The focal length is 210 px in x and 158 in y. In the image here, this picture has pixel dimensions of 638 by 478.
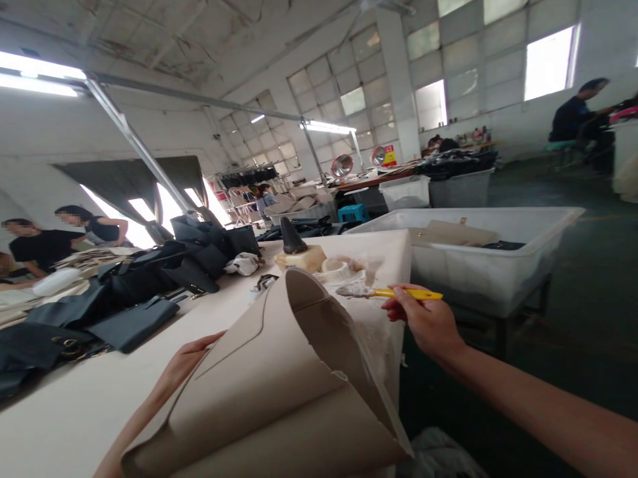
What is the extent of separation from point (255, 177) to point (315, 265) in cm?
779.0

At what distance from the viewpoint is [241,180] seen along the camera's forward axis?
6.73 meters

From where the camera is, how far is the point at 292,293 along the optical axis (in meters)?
0.41

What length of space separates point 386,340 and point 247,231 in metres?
0.75

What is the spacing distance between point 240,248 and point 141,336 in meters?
0.49

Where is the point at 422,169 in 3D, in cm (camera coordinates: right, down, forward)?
(135.1, -122.9, 304.5)

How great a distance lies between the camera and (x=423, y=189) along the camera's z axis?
101.43 inches

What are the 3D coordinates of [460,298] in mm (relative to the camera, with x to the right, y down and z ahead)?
(540, 311, 889)

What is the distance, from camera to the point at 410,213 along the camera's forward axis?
1.38 m

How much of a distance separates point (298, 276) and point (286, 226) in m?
0.21

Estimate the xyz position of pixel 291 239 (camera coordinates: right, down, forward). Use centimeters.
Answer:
(-7.9, 0.3, 56.9)

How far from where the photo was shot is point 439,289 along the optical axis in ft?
3.06

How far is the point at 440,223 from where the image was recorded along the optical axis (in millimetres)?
1233

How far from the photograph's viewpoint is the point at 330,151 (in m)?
8.02

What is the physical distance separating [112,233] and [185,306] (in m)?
2.30

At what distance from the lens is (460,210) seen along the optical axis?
1.17 m

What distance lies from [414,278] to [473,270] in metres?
0.28

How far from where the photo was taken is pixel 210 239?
78.7 cm
